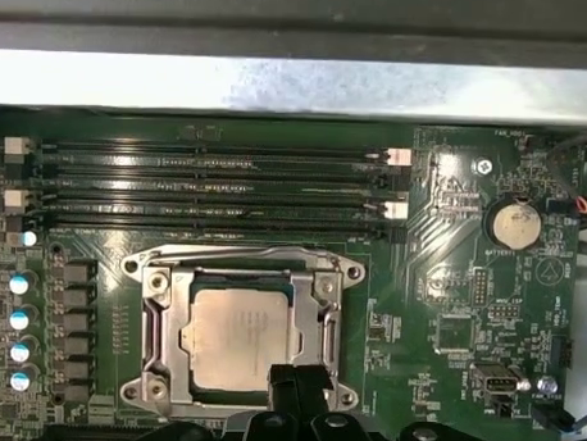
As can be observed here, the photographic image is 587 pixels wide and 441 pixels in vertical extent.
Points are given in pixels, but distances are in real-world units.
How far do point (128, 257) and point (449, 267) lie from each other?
0.138 metres

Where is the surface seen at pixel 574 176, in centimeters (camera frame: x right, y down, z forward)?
(12.0, -1.9, 22.2)

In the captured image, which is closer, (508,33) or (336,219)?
(508,33)

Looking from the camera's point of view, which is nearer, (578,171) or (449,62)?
(449,62)

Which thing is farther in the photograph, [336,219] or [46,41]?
[336,219]

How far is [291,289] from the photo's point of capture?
0.215 m

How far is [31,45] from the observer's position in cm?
5.9

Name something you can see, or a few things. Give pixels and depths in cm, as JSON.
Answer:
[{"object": "cpu", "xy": [242, 333], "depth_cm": 21.4}, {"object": "coin battery", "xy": [517, 223], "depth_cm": 21.8}]

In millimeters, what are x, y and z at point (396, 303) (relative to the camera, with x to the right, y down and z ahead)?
(44, 36, 225)

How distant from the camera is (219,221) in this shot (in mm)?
213

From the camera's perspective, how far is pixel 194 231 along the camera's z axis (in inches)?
8.39

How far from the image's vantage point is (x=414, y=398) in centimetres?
23.2

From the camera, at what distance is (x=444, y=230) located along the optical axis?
0.729 feet

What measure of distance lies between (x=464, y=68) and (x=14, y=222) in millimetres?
191

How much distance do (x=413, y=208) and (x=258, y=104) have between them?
16.7 cm

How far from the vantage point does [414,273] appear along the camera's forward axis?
0.224 meters

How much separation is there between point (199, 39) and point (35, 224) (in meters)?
0.173

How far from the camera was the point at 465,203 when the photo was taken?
0.221 metres
